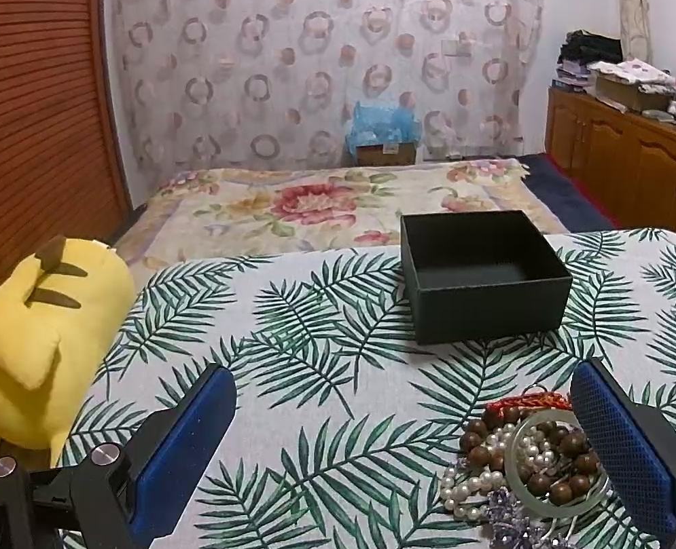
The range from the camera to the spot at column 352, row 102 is 81.3 in.
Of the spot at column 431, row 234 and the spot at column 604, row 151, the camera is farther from the spot at column 604, row 151.
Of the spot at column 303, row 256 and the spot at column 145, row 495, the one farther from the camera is the spot at column 303, row 256.
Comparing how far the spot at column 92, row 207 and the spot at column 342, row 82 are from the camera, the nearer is the spot at column 92, row 207.
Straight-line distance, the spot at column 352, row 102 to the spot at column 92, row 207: 57.3 in.
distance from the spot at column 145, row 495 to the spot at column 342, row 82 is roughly 86.6 in
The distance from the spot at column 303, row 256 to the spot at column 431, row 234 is 5.6 in.
